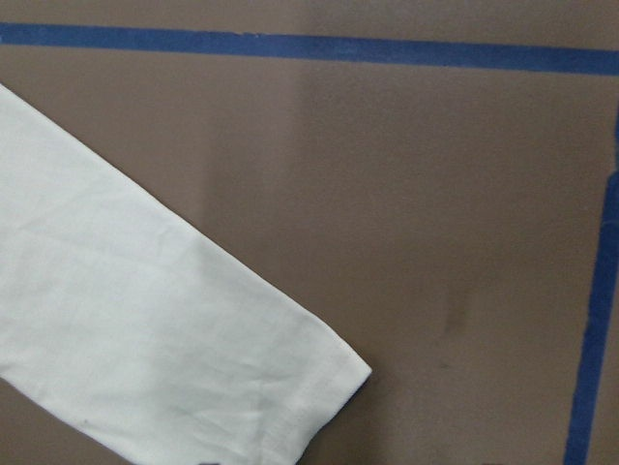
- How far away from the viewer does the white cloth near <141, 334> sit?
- Around 0.222 meters
